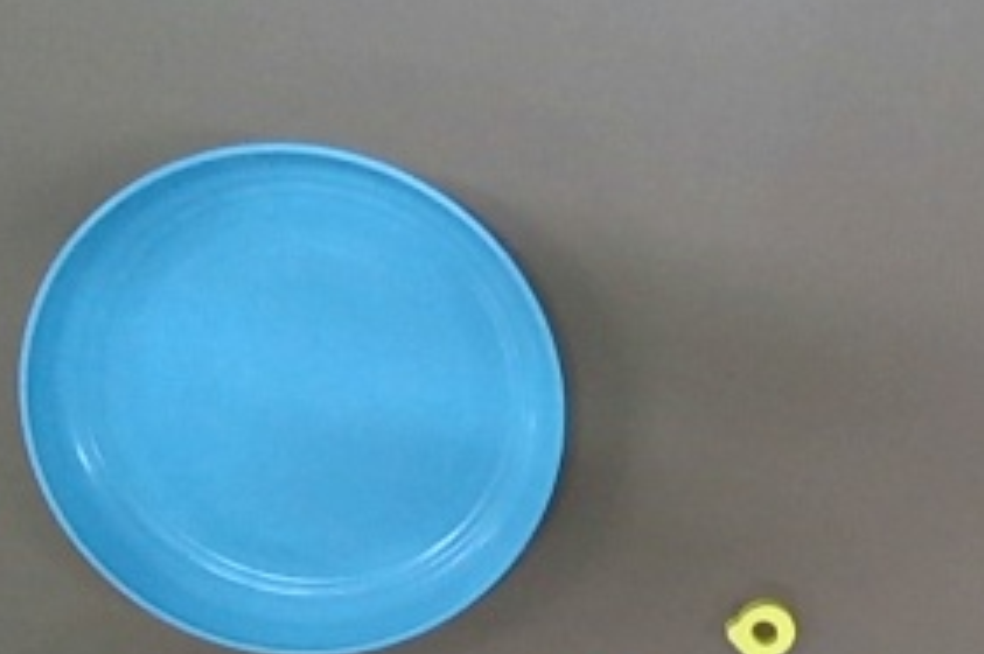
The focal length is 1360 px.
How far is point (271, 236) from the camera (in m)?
0.50
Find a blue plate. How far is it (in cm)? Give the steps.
Location: (288, 368)
Edge pixels: (22, 400), (562, 400)
Span in pixels = 562 − 22 = 540 px
True span ≈ 19.8 cm
Distance from the camera = focal length × true span / span in pixels = 1360 × 19.8 / 540 = 49.9 cm
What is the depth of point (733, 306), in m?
0.53
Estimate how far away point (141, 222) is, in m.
0.49
